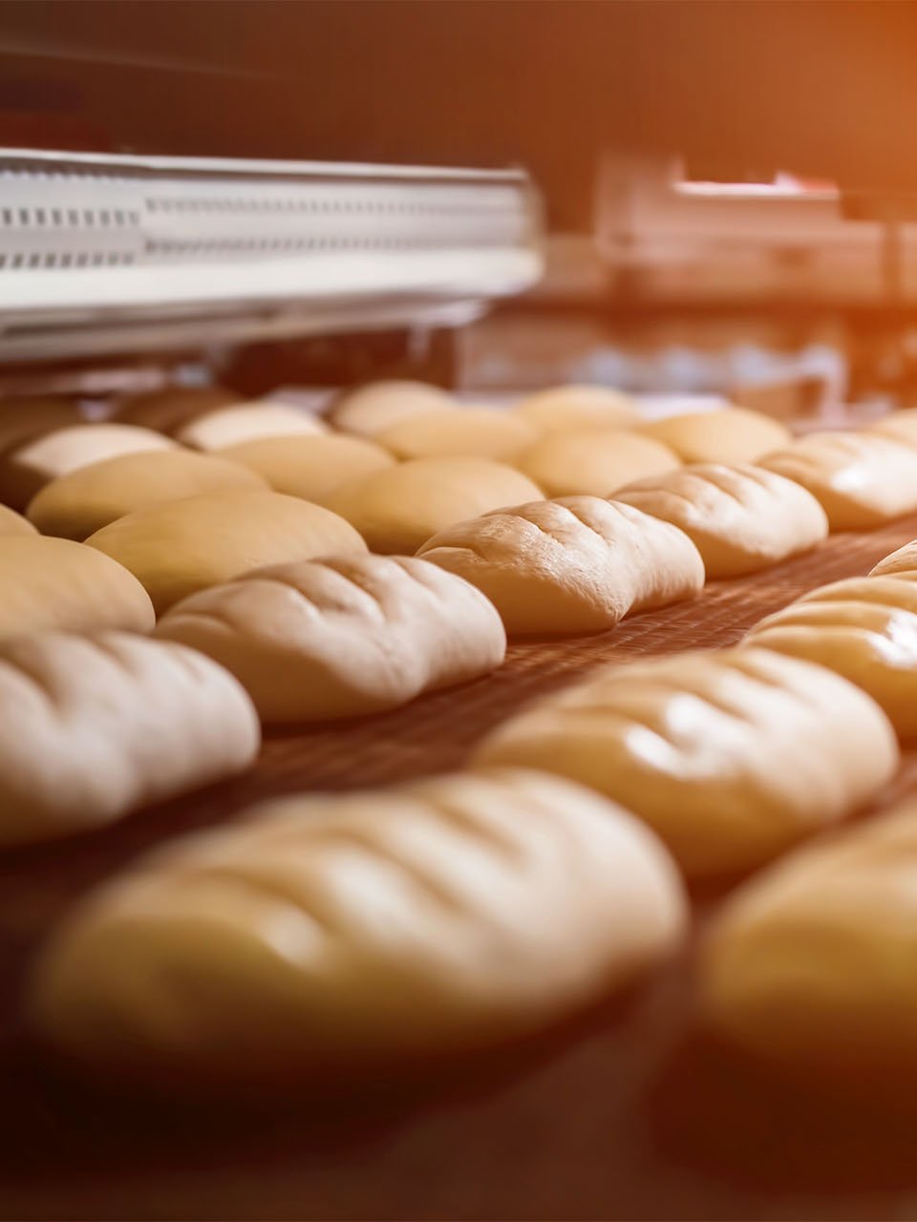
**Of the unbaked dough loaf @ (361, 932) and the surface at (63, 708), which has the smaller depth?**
the unbaked dough loaf @ (361, 932)

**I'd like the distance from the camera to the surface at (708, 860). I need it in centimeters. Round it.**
93 cm

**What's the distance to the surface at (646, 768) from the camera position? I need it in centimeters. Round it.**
94 cm

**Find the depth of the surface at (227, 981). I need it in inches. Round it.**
30 in

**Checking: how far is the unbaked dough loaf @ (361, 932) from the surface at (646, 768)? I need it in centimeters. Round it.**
20 cm

